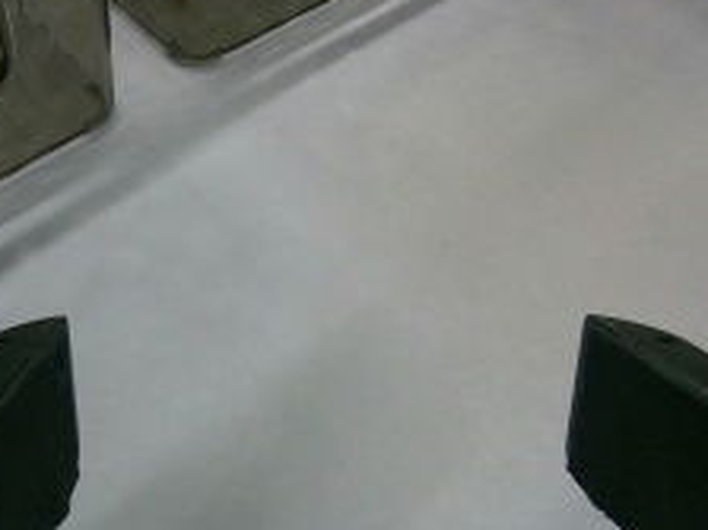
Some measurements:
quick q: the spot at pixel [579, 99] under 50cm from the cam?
yes
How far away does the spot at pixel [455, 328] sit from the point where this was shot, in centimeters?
18.8cm
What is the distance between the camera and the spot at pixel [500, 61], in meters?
0.259m
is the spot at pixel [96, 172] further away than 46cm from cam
no
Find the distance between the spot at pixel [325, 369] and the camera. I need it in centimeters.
17.2cm
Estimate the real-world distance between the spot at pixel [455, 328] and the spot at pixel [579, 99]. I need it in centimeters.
11.3cm
